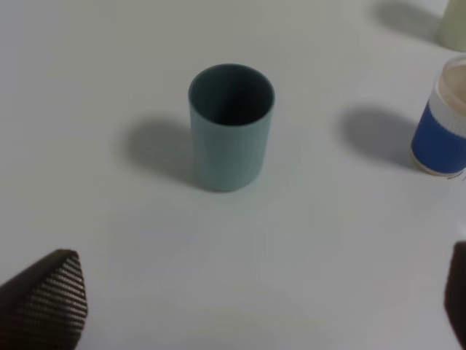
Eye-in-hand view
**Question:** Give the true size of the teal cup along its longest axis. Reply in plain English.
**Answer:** I'd put the teal cup at 10.8 cm.

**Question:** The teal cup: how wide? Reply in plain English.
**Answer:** About 6.1 cm, judging by the image.

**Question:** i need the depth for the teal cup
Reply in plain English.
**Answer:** About 37.8 cm.

